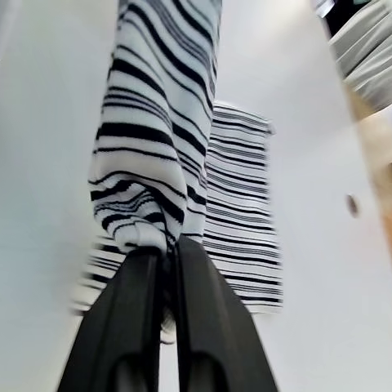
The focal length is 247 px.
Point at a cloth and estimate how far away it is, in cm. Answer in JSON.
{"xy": [153, 163], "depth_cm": 9.5}
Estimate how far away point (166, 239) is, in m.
0.09
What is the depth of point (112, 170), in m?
0.10
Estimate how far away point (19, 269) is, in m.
0.16
